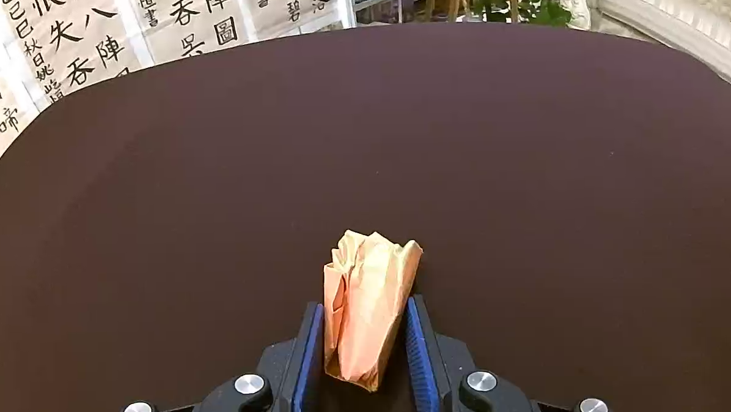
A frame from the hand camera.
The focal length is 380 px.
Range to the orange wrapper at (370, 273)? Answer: 12.0cm
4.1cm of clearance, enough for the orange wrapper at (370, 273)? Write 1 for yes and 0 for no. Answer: 1
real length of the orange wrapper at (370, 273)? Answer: 4.9cm
